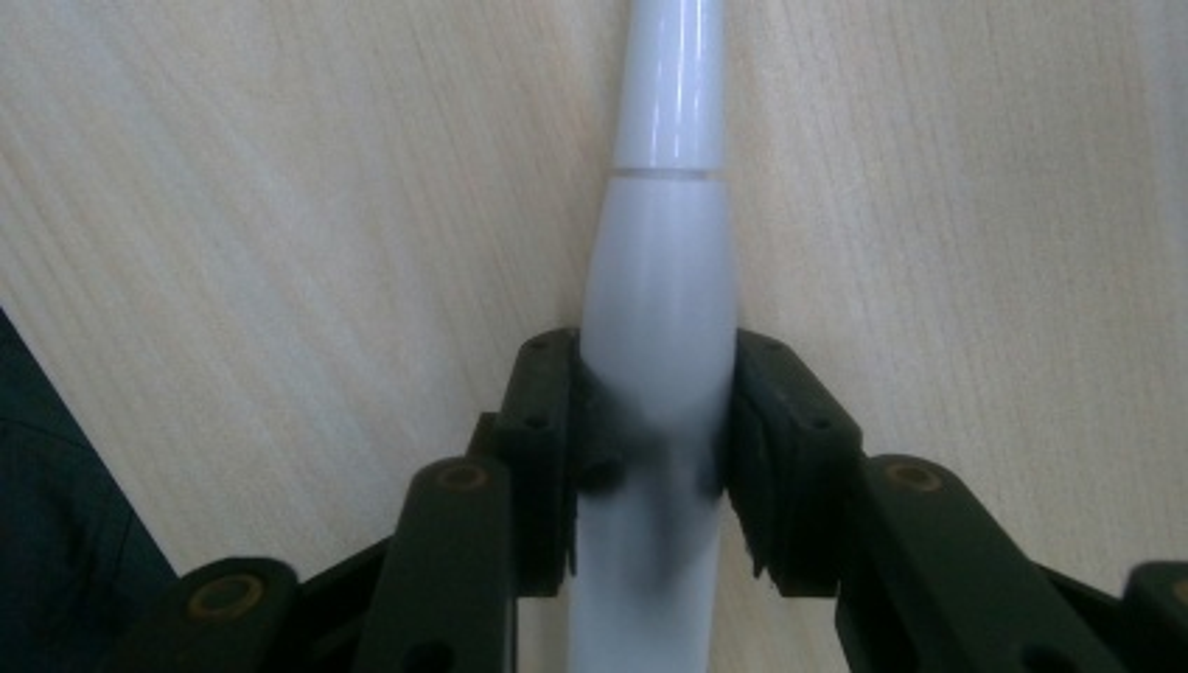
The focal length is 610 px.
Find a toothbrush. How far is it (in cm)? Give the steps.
Position in the image: (662, 312)
Endpoints: (581, 333), (732, 339)
Apparent size = sqrt((732 - 581)^2 + (339 - 333)^2) = 151 px
Physical size: about 2.1 cm
Distance from the camera = focal length * physical size / apparent size = 610 * 2.1 / 151 = 8.5 cm
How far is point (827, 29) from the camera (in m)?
0.09
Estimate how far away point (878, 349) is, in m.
0.11
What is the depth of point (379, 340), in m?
0.11
